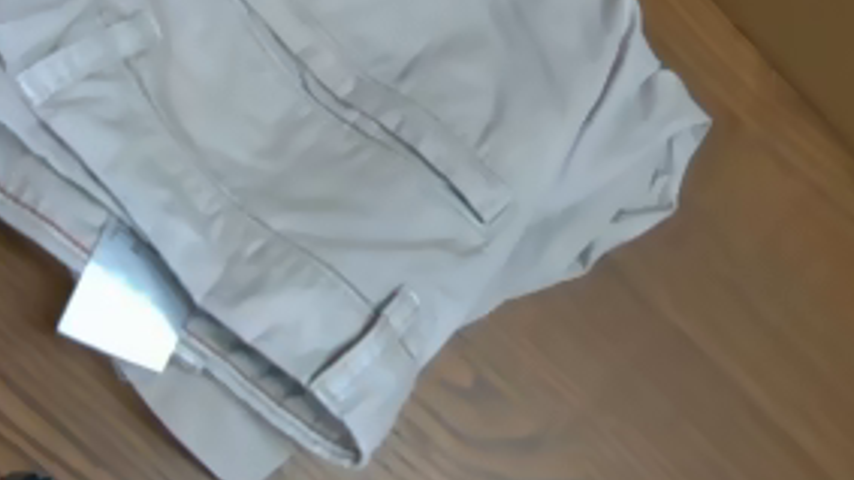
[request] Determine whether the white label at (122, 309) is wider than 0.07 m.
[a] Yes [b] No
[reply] [b] No
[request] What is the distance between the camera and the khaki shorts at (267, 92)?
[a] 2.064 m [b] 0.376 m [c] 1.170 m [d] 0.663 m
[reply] [b] 0.376 m
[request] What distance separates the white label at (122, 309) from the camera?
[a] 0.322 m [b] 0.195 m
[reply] [a] 0.322 m
